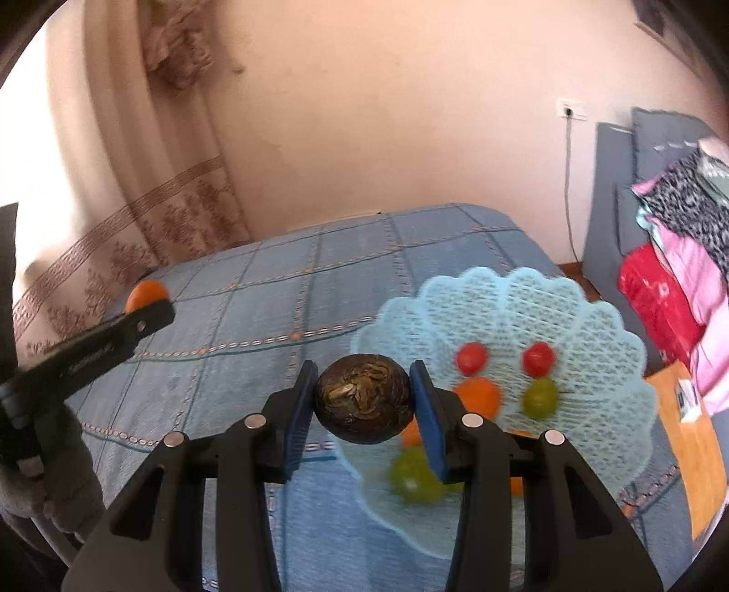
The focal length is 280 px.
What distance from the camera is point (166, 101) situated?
0.626 metres

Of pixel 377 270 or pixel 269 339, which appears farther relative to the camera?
pixel 377 270

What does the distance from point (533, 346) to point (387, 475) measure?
0.462ft

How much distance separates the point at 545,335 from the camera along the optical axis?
0.196 m

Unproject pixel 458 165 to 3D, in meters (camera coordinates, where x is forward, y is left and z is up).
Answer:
(0.992, -0.388, 0.542)

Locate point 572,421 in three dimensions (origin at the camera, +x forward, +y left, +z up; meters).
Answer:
(0.145, -0.152, -0.088)

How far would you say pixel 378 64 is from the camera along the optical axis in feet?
2.475

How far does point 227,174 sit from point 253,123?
24.7 centimetres

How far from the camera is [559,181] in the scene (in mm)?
983

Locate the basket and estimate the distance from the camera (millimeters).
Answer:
(592,328), 162 millimeters

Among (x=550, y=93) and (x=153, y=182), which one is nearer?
(x=153, y=182)

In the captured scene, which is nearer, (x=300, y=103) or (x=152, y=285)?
(x=152, y=285)

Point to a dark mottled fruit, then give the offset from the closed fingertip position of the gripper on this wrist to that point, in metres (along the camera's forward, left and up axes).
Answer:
[365, 399], offset (-0.034, 0.000, 0.001)

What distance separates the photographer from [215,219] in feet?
3.431

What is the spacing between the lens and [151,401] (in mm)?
245

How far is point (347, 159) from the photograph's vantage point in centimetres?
99.3

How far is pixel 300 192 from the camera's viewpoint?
1073 mm

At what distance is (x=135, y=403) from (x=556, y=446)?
388 mm

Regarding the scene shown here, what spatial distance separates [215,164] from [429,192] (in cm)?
88.9
